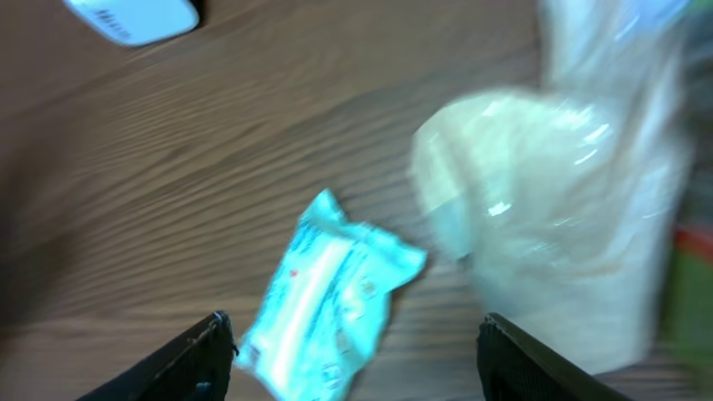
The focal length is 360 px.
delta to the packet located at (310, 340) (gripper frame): Left 2 cm, then down 8 cm, then forward 8 cm.
